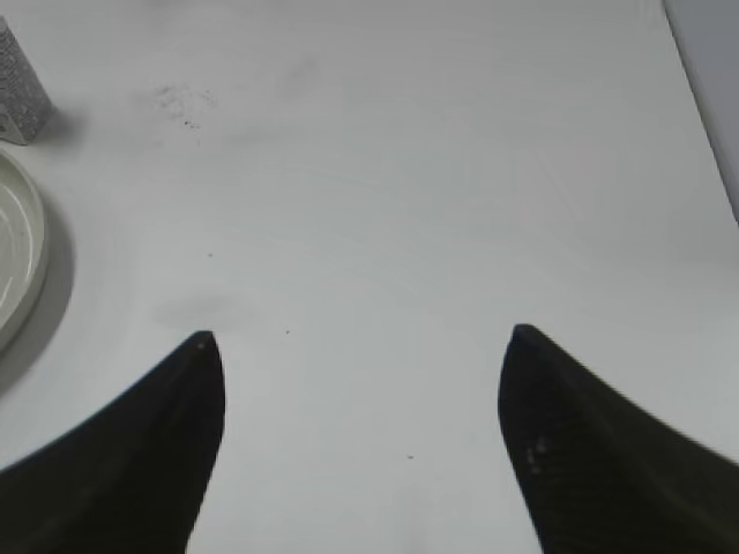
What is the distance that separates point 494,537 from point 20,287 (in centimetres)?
32.4

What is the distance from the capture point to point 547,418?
9.7 centimetres

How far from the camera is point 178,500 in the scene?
0.094 metres

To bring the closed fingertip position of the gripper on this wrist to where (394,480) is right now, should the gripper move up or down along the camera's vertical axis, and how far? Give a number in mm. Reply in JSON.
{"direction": "down", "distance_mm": 97}

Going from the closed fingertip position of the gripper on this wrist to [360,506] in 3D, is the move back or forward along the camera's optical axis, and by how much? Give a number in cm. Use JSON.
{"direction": "forward", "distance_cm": 18.2}

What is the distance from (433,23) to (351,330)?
0.354 metres

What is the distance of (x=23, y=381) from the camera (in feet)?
1.138

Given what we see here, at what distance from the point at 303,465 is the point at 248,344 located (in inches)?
3.32

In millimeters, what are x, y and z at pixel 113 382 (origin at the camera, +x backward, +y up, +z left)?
(-346, -77, 156)

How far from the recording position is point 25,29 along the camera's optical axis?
1.873 ft

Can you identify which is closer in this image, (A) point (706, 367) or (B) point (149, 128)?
(A) point (706, 367)

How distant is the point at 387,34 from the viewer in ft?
1.839

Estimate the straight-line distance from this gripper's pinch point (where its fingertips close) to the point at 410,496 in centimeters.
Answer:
21.3

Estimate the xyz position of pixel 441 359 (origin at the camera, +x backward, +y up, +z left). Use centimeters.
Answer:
(-35.3, -6.5, -4.3)

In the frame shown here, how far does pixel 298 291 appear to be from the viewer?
1.259 ft

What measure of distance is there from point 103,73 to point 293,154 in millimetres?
209

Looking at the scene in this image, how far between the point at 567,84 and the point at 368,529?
0.405 metres

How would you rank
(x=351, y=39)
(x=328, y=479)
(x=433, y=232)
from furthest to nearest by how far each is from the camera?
(x=351, y=39) → (x=433, y=232) → (x=328, y=479)

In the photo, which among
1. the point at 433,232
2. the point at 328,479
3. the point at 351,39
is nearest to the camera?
the point at 328,479

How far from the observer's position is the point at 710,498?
0.063m

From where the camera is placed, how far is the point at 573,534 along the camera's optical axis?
0.289 ft

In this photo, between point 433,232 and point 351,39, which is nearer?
point 433,232

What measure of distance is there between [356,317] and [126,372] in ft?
0.476

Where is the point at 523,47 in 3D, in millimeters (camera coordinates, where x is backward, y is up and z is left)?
(-544, 199, -144)

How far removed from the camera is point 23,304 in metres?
0.347

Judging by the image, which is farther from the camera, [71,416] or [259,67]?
[259,67]

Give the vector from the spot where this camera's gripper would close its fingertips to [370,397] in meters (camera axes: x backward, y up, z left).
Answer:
(-0.218, -0.059, 0.000)
